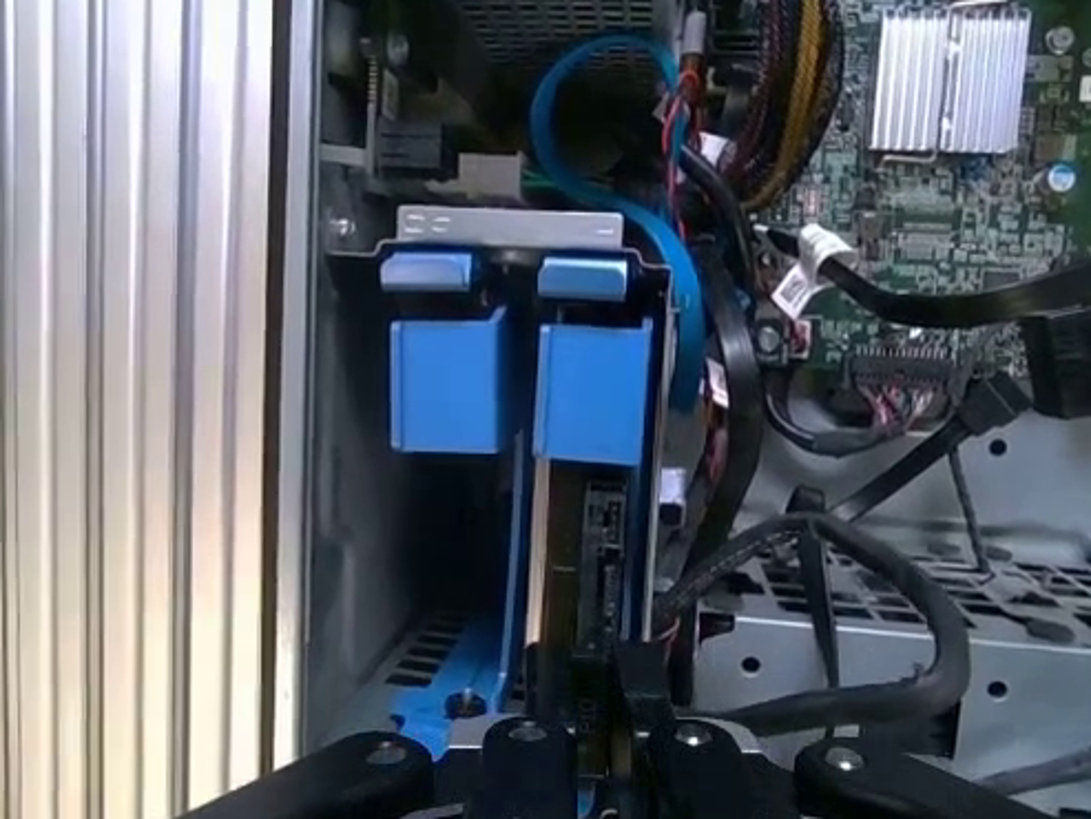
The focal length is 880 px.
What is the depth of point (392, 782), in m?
0.102
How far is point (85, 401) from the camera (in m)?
0.356
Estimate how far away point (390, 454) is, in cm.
22.9
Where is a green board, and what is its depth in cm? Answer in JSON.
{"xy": [941, 224], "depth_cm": 28.2}
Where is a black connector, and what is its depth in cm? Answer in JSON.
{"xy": [1074, 346], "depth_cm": 11.4}
